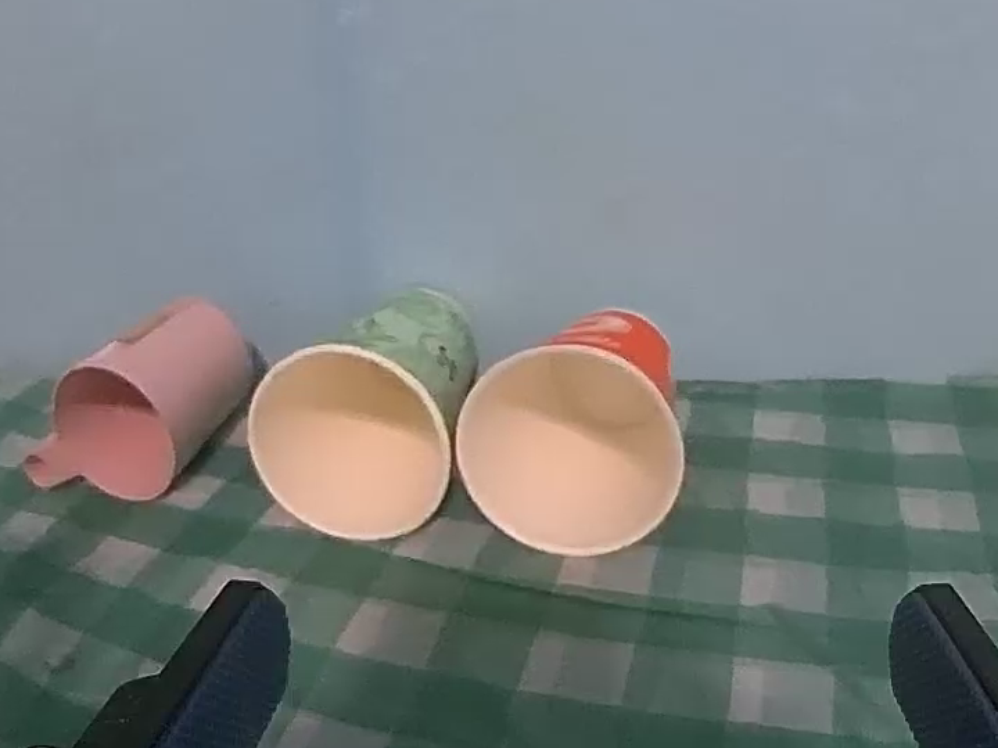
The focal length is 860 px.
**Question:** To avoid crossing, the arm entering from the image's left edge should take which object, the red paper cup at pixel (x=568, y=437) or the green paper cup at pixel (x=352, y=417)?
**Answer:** the green paper cup

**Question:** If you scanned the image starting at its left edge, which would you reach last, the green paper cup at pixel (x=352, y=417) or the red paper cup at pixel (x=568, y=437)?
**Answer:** the red paper cup

